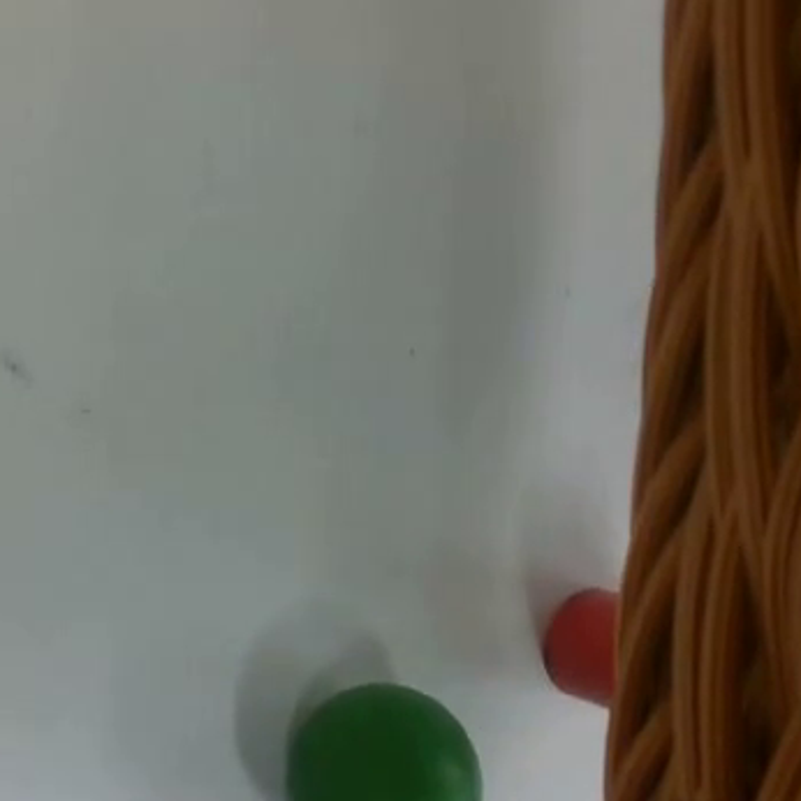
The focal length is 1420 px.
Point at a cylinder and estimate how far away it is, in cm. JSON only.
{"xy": [577, 644], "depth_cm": 35.1}
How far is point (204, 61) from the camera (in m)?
0.301
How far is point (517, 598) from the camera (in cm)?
35.4
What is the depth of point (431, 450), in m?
0.337
